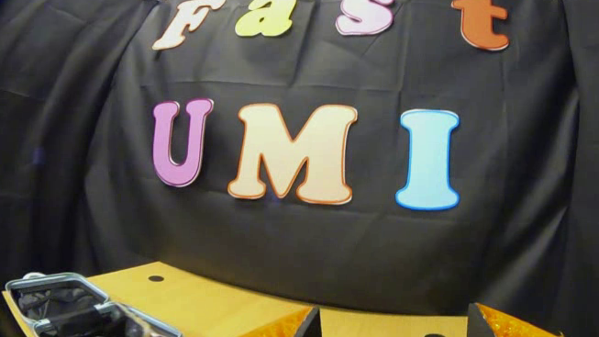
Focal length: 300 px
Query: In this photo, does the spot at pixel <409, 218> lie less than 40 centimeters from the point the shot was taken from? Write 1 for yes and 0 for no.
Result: 0
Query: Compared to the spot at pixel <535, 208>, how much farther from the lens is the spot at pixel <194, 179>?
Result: About 27.4 centimeters.
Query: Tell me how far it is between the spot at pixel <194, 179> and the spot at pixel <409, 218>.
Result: About 64.9 centimeters.
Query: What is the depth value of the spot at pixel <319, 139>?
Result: About 80.6 centimeters.
